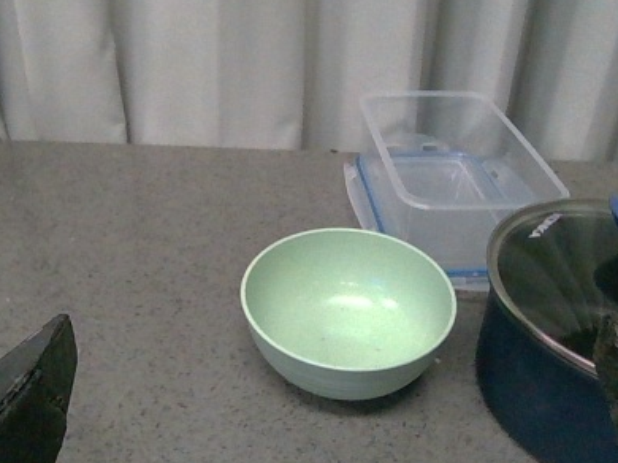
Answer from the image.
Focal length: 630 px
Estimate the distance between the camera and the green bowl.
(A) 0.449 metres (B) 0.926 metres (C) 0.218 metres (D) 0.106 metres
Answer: A
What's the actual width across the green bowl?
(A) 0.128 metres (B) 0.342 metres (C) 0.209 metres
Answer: A
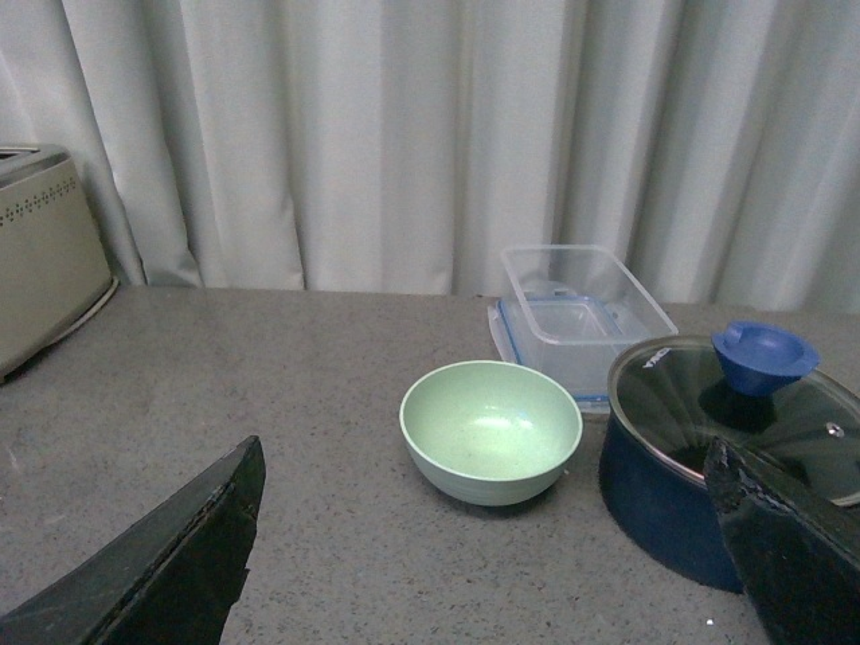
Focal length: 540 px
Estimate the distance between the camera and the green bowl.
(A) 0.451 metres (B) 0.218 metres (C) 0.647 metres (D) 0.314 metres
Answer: A
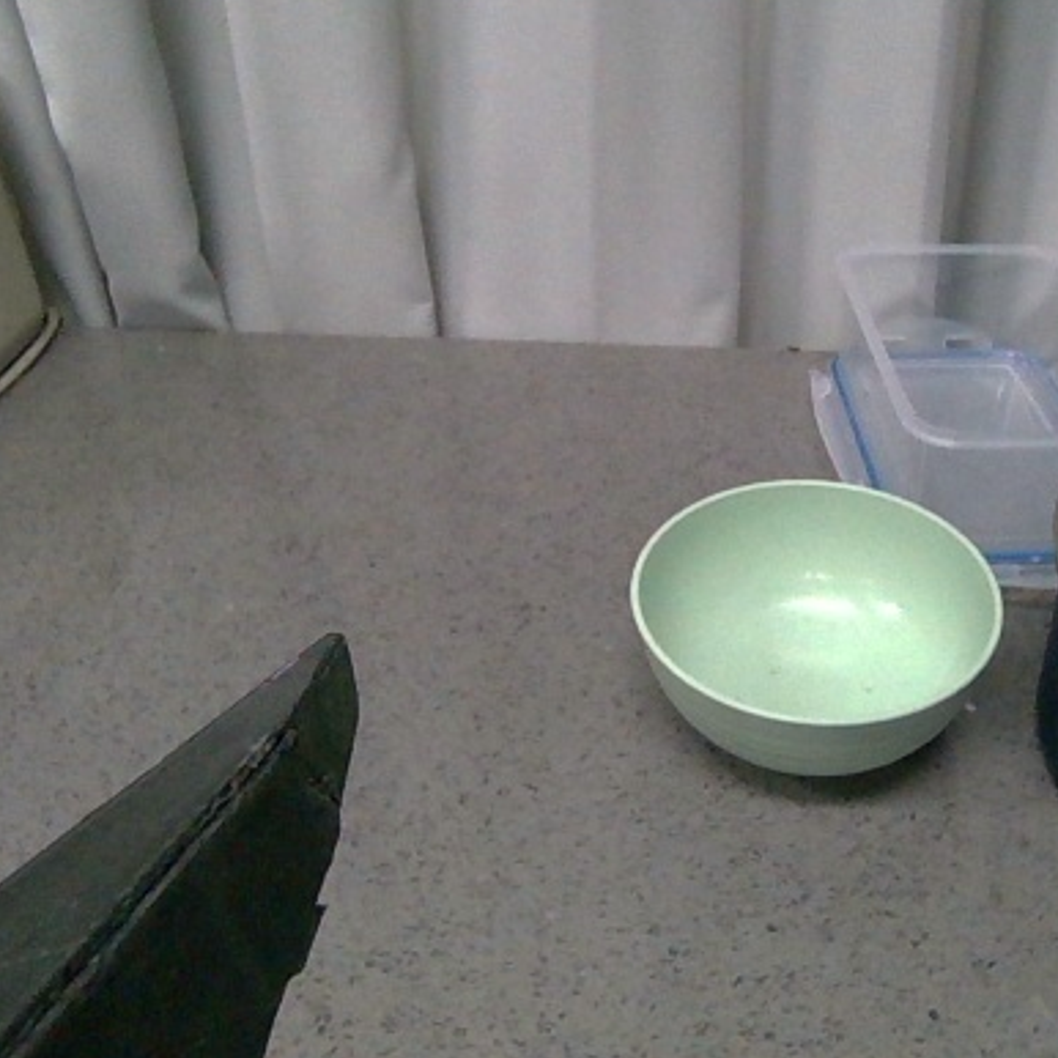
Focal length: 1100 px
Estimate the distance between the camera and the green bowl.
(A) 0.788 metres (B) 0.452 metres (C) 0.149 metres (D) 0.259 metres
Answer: B
